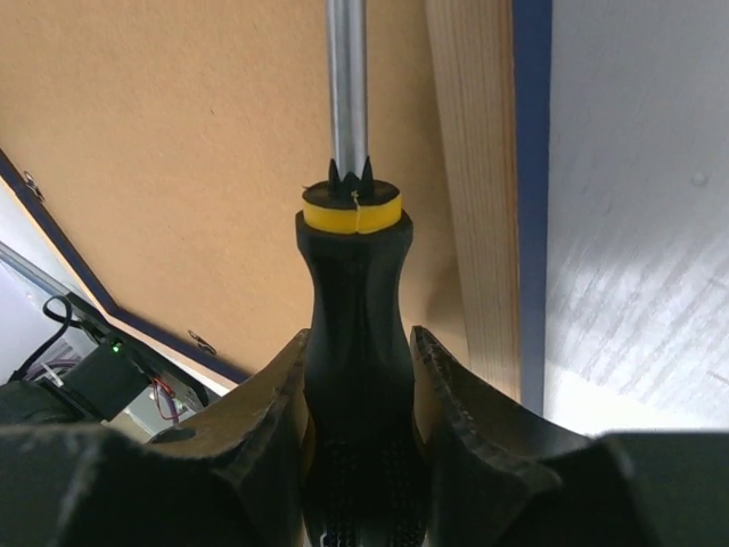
Could you estimate how far the screwdriver seen at 355,296 is from the camera? 9.9 centimeters
Let me know the depth of point 696,176. 8.8 centimeters
Work out whether point 270,372 or point 230,122 is the more distant one. point 230,122
What is the true 3D distance from point 548,123 to the screwdriver seen at 355,296? 5.2 centimeters
